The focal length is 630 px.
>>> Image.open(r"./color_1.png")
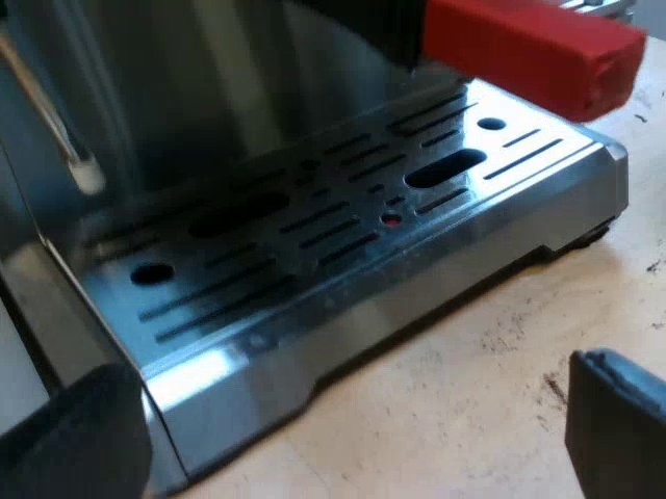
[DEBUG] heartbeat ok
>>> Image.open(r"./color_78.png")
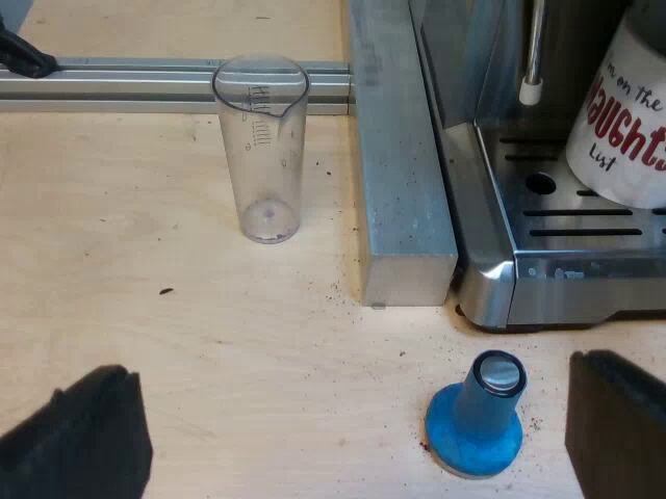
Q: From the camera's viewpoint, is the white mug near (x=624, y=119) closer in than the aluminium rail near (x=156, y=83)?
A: yes
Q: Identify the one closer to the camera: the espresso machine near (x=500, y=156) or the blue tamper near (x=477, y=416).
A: the blue tamper
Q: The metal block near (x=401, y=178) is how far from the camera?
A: 383 mm
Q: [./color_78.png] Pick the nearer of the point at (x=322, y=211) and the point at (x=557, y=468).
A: the point at (x=557, y=468)
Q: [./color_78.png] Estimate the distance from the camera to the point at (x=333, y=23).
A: 565 mm
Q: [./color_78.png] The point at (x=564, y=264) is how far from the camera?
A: 345 mm
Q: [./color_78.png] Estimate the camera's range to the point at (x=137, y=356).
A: 353 mm
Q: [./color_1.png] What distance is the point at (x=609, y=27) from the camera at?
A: 128 mm
